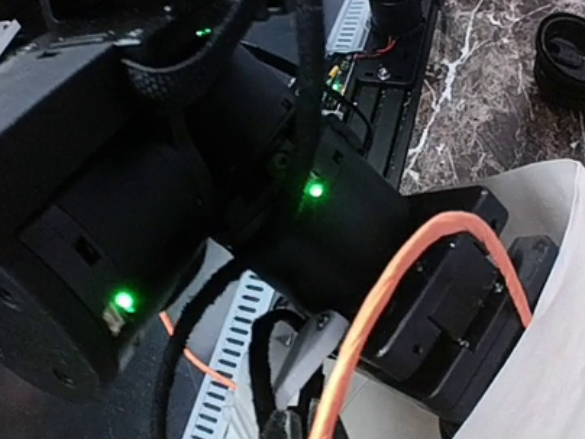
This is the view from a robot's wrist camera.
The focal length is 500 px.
(1) What's the camera's distance to the spot at pixel (285, 346) in inches? Just the number.
Solution: 6.5
(2) Please report the distance between the lens and the spot at pixel (193, 436). (in inches) Just the number.
Solution: 16.6
(3) The spot at pixel (504, 110) — depth in inches? Just the number.
Solution: 19.2
(4) What's the depth of the spot at pixel (57, 283) in this frame in inches? Just the number.
Solution: 3.3
(5) Is the spot at pixel (236, 32) more than 2 inches from where the picture was taken?
Solution: yes
